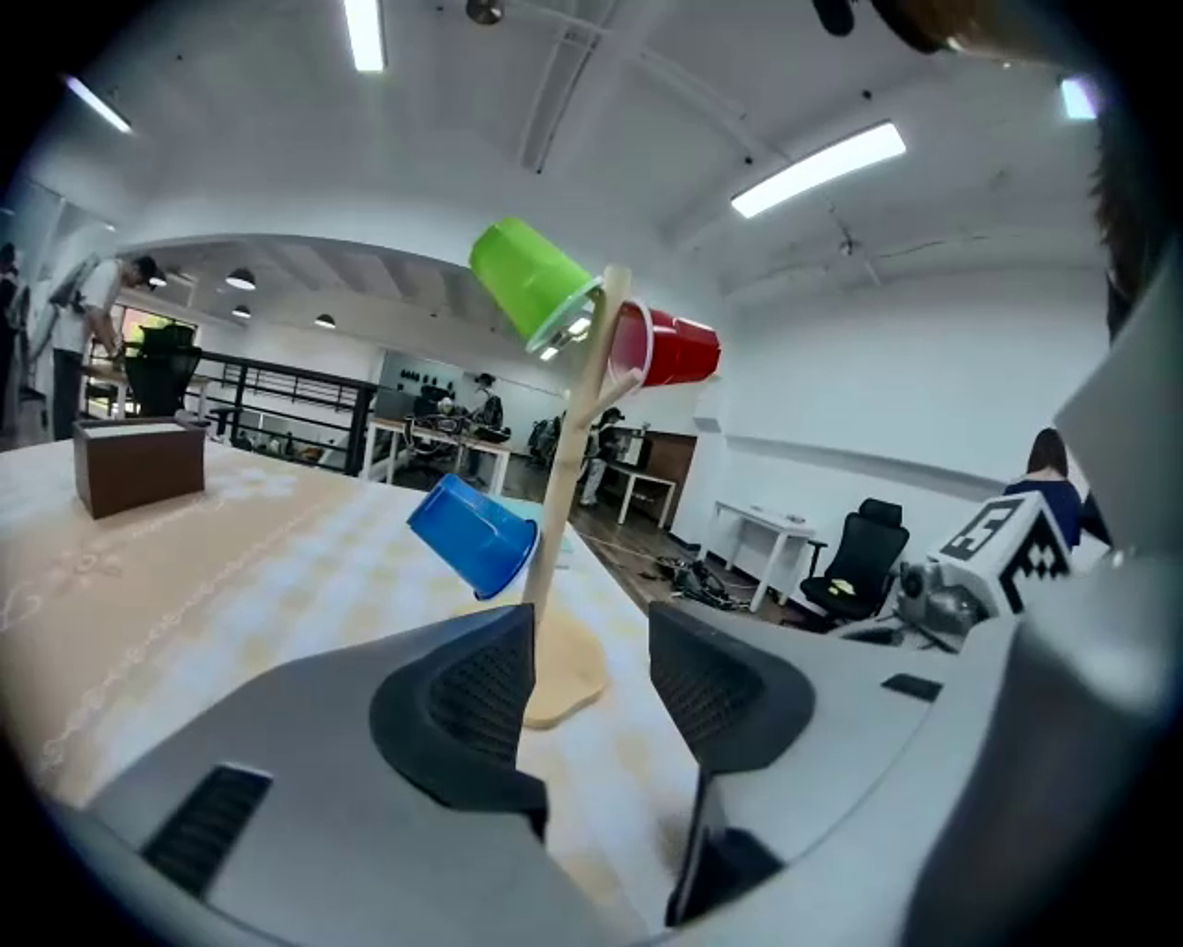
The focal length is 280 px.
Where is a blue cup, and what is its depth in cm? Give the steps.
Pixel: (470, 535)
Edge pixels: (445, 561), (501, 504)
Span in the image = √((501 - 445)² + (561 - 504)²) = 80 px
Real span ≈ 5.4 cm
Depth = focal length × real span / span in the image = 280 × 5.4 / 80 = 18.9 cm
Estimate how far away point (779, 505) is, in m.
2.587
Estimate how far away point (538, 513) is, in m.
0.589
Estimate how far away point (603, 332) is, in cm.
19.2
